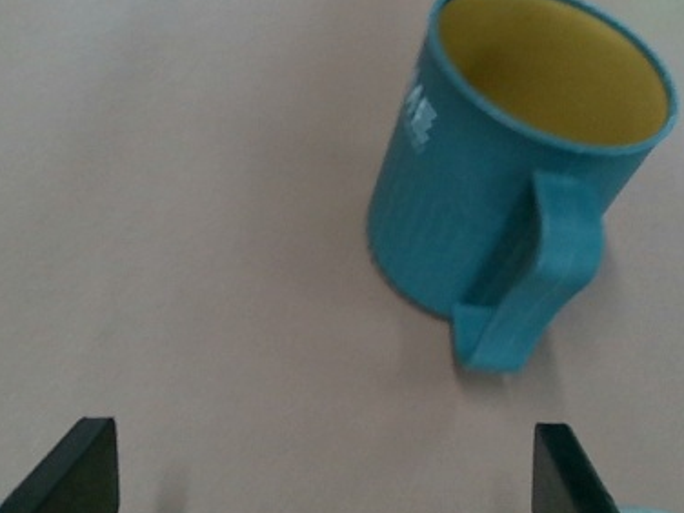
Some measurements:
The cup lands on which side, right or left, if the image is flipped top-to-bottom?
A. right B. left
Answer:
A. right
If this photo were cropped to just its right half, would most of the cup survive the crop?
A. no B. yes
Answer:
B. yes
